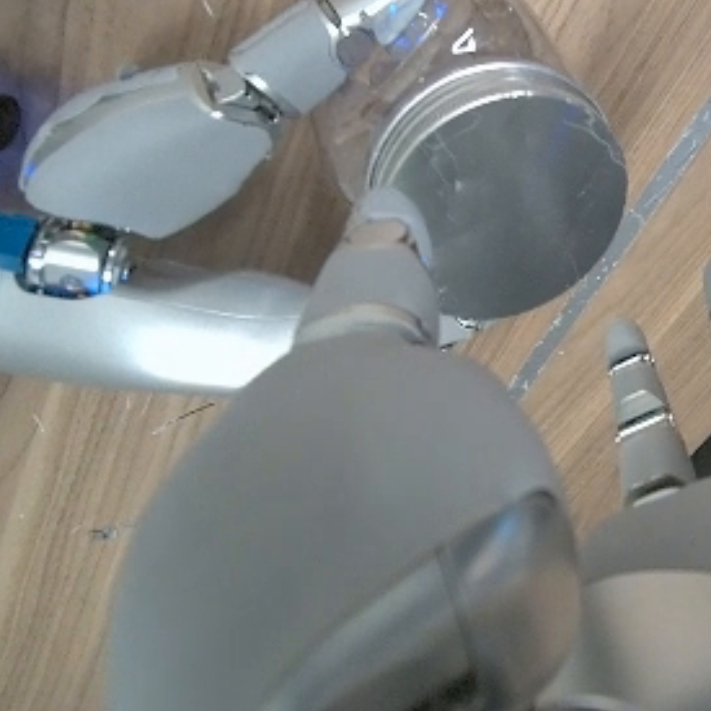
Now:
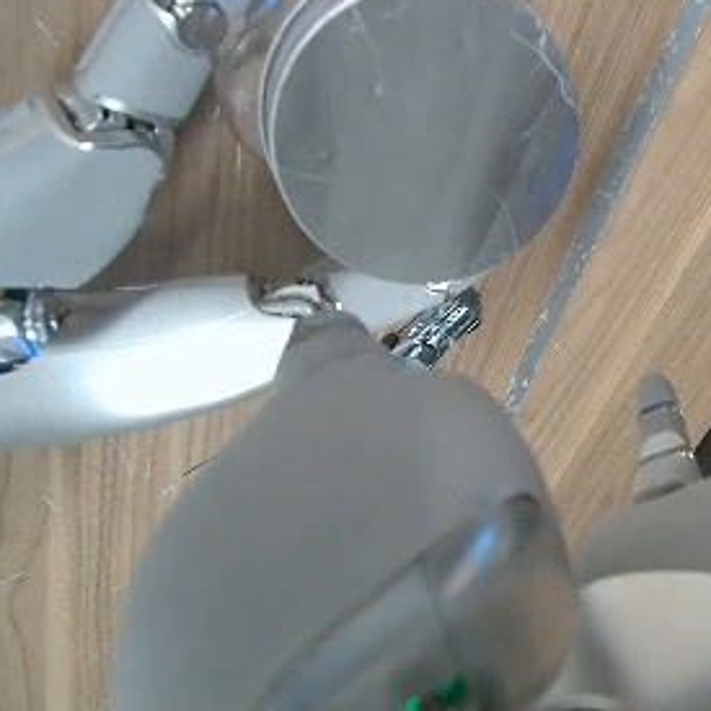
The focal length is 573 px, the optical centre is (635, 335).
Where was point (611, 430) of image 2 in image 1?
[597, 446]
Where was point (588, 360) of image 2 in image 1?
[590, 371]
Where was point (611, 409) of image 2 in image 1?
[601, 425]
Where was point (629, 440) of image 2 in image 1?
[612, 460]
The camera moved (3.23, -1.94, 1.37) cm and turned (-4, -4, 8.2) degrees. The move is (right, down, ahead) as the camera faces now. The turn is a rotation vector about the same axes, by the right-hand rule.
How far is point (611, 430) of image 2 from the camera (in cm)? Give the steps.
In image 1: (597, 446)
Lens distortion: small, but non-square pixels can throw off triangulation
Depth by eye ~ 48.2 cm
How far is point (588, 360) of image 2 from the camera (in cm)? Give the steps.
In image 1: (590, 371)
Lens distortion: small
Without the rotation = (590, 371) rotated by (4, 4, -8.2) degrees = (633, 334)
Disparity in x = 633 - 588 = 45 px
Pixels from centre = 633 - 635 = -2 px
Depth = (focal length * move right - pixels from centre * move ahead) / disparity = (573 * 3.23 - (-2) * 1.37) / 45 = (1850.79 - (-2.74)) / 45 = 1853.53 / 45 = 41.2 cm
